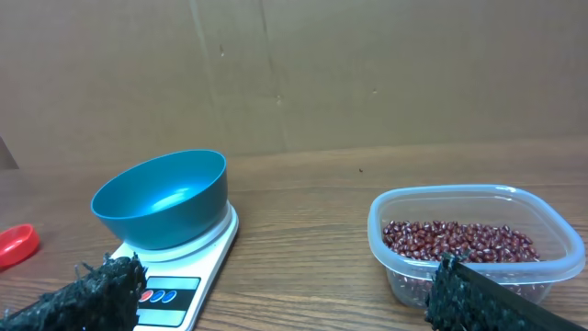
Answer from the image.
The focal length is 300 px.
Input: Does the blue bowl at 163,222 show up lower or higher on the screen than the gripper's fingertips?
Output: Higher
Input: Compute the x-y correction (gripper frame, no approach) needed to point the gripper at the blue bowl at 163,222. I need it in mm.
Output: Left: 137 mm, then down: 116 mm
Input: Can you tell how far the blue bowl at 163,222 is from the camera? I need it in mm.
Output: About 316 mm
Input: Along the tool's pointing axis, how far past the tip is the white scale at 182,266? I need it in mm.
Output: About 191 mm
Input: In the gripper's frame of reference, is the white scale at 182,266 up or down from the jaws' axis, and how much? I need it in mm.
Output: Down: 179 mm
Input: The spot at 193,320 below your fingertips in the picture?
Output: Yes
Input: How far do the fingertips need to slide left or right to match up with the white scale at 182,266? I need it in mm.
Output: Left: 128 mm
